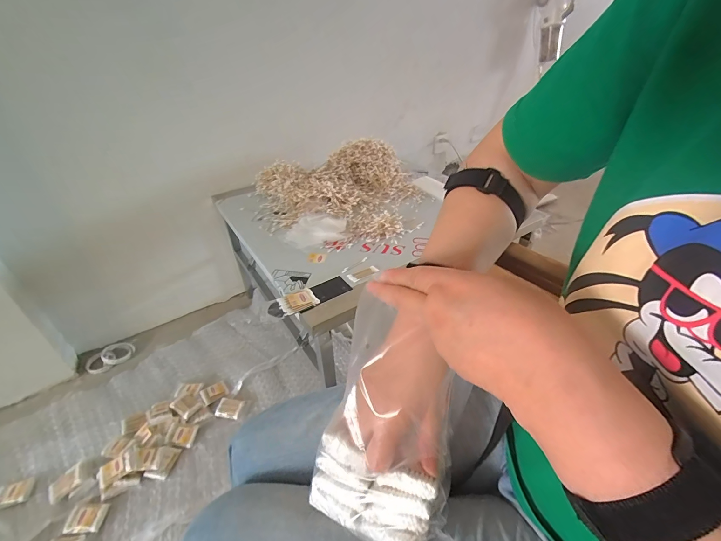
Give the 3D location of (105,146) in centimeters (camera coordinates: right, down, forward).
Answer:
(-63.9, -31.1, 82.8)

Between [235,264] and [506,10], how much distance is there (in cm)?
162.1

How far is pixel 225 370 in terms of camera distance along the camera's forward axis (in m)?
1.101

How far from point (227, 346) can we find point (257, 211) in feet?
1.621

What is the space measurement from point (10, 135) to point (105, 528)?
88.6 centimetres

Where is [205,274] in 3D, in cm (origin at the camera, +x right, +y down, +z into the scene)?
(-60.3, 1.5, 128.2)

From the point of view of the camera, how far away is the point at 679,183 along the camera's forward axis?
182 millimetres

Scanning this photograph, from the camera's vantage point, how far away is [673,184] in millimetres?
185

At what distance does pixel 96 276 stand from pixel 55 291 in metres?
0.104

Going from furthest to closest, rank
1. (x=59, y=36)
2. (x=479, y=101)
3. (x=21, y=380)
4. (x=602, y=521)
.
(x=479, y=101)
(x=21, y=380)
(x=59, y=36)
(x=602, y=521)

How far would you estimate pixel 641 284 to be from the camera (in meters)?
0.190

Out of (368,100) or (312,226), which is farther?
(368,100)

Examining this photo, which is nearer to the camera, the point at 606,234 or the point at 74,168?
the point at 606,234

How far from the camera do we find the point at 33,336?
3.231 feet

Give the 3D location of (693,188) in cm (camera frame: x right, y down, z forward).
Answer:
(17.7, -4.3, 17.6)

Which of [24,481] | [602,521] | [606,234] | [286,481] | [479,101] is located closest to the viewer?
[602,521]

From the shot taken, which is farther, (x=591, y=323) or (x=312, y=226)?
(x=312, y=226)

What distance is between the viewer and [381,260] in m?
0.812

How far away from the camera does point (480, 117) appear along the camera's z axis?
1.705m

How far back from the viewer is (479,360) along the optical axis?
0.663ft

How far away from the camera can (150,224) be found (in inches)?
42.23

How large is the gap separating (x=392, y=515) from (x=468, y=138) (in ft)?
5.737

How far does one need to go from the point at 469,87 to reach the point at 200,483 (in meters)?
1.841
